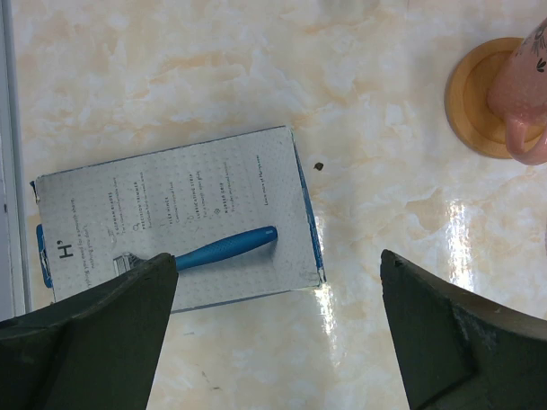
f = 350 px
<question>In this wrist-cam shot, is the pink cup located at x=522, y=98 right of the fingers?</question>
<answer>Yes</answer>
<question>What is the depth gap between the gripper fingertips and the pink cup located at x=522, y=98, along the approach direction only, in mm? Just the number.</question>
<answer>115</answer>
